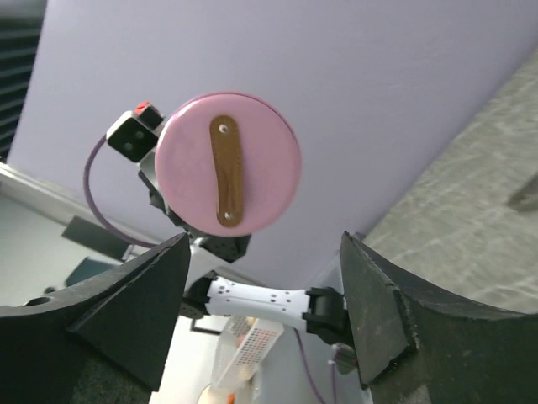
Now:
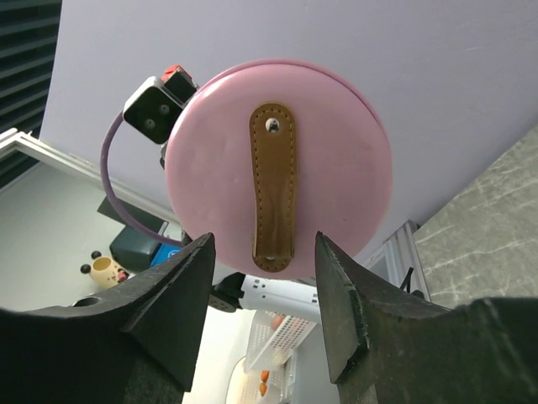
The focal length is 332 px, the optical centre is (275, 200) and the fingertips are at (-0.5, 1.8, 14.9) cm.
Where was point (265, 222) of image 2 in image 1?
[223, 191]
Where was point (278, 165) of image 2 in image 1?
[229, 153]
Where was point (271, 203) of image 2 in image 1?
[226, 178]
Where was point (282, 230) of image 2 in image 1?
[234, 197]
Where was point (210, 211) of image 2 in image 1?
[186, 190]
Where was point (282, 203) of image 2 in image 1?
[233, 178]
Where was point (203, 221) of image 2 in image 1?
[181, 198]
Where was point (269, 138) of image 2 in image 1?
[222, 136]
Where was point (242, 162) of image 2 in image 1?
[206, 153]
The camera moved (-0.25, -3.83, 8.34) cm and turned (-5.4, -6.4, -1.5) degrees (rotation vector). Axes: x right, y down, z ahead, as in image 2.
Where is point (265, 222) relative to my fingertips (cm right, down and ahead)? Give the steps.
Match in image 1: (223, 191)
Lens distortion: small
Corrected for the turn = (223, 191) rotated by (5.4, 6.4, 1.5) degrees = (261, 159)
Shift in y = 159 - 222 = -63 px
Pixels from centre = 159 - 200 = -41 px
Depth = (focal length * move down - pixels from centre * move ahead) / shift = (332 * (-3.83) - (-41) * 8.34) / (-63) = (-1271.56 - (-341.94)) / (-63) = -929.62 / (-63) = 14.8 cm
Right of the camera = (x - centre x) * depth / focal length = (265 - 275) * 14.8 / 332 = -0.4 cm
Down from the camera = (y - centre y) * depth / focal length = (222 - 200) * 14.8 / 332 = 1.0 cm
Offset = (right, down, depth) - fingertips = (-0.4, 1.0, 14.8) - (-0.5, 1.8, 14.9) = (0.1, -0.8, -0.1) cm
Between the fingers? maybe
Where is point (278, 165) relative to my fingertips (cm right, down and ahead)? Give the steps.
Match in image 1: (229, 153)
Lens distortion: small
Corrected for the turn = (229, 153) rotated by (5.4, 6.4, 1.5) degrees = (268, 120)
Shift in y = 120 - 165 = -45 px
Pixels from centre = 120 - 200 = -80 px
Depth = (focal length * move down - pixels from centre * move ahead) / shift = (332 * (-3.83) - (-80) * 8.34) / (-45) = (-1271.56 - (-667.2)) / (-45) = -604.36 / (-45) = 13.4 cm
Right of the camera = (x - centre x) * depth / focal length = (278 - 275) * 13.4 / 332 = 0.1 cm
Down from the camera = (y - centre y) * depth / focal length = (165 - 200) * 13.4 / 332 = -1.4 cm
Offset = (right, down, depth) - fingertips = (0.1, -1.4, 13.4) - (-0.5, 1.8, 14.9) = (0.6, -3.2, -1.5) cm
Between the fingers? no
